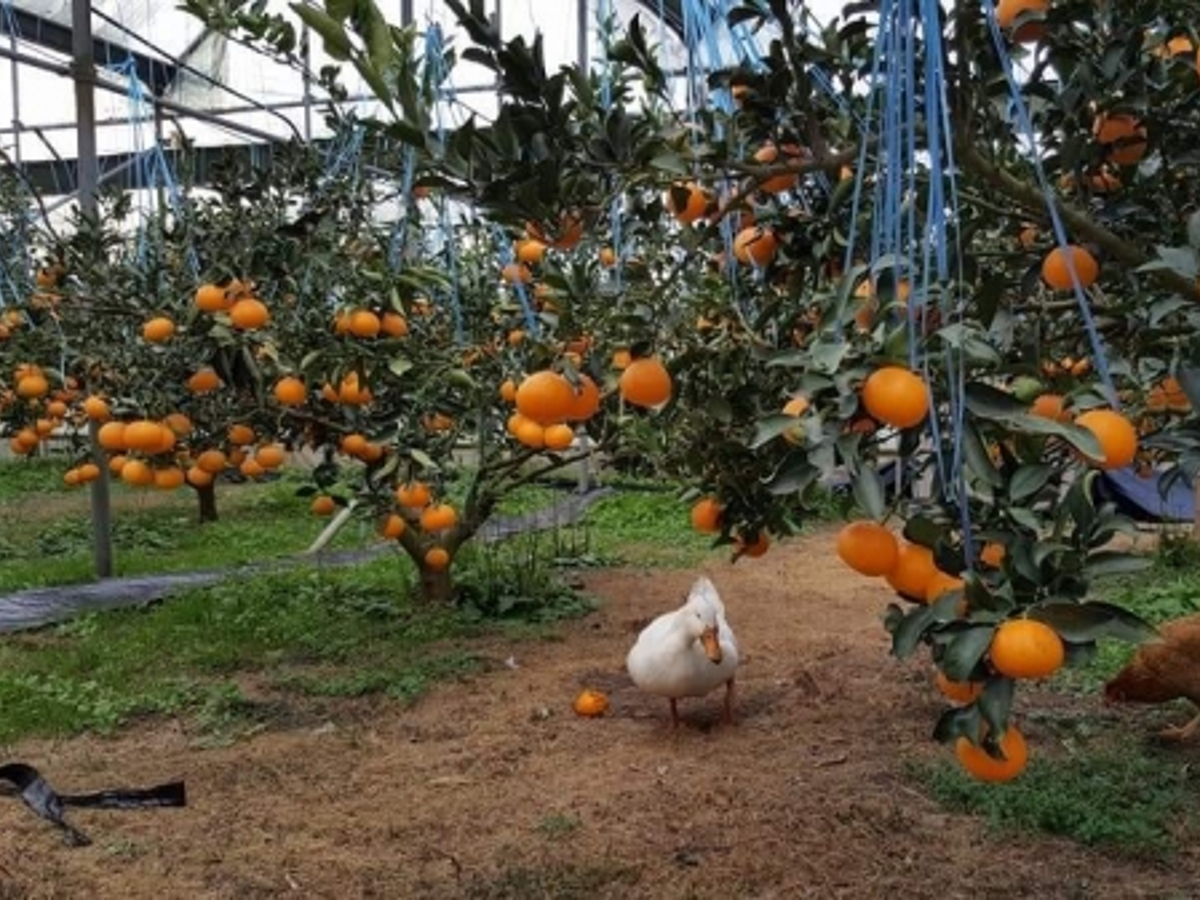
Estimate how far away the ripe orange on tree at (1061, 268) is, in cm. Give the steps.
Opposite edges: (1041, 268), (1098, 268)
Real span ≈ 8.2 cm
Apparent span = 1098 − 1041 = 57 px
Focal length ≈ 1240 px
Depth = focal length × real span ÷ apparent span = 1240 × 8.2 ÷ 57 = 178.4 cm
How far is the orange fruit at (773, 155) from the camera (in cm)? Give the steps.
Opposite edges: (770, 142), (770, 193)
Real span ≈ 8.3 cm
Apparent span = 193 − 142 = 51 px
Depth = focal length × real span ÷ apparent span = 1240 × 8.3 ÷ 51 = 201.8 cm
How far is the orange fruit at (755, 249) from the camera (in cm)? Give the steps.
Opposite edges: (732, 247), (777, 247)
Real span ≈ 8.0 cm
Apparent span = 777 − 732 = 45 px
Depth = focal length × real span ÷ apparent span = 1240 × 8.0 ÷ 45 = 220.4 cm
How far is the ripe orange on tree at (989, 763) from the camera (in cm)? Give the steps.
Opposite edges: (954, 754), (1029, 754)
Real span ≈ 7.8 cm
Apparent span = 1029 − 954 = 75 px
Depth = focal length × real span ÷ apparent span = 1240 × 7.8 ÷ 75 = 129.0 cm
